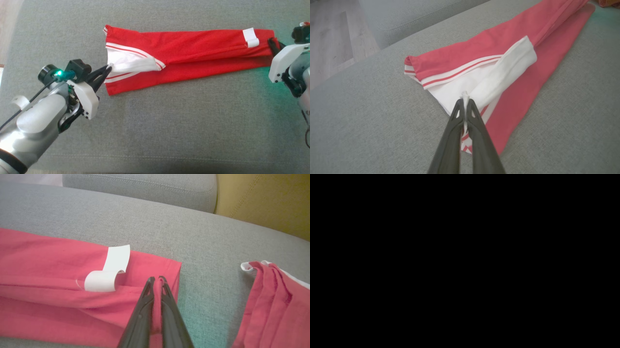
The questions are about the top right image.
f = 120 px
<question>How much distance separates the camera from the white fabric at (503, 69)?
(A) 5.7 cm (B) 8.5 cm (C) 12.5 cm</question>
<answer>C</answer>
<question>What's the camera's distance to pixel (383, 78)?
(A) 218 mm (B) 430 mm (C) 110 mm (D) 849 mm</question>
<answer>A</answer>
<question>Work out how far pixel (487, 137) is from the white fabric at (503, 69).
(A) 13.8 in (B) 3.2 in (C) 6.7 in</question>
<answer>B</answer>
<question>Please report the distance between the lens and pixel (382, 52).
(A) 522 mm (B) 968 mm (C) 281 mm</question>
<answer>C</answer>
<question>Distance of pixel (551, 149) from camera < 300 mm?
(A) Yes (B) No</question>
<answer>A</answer>
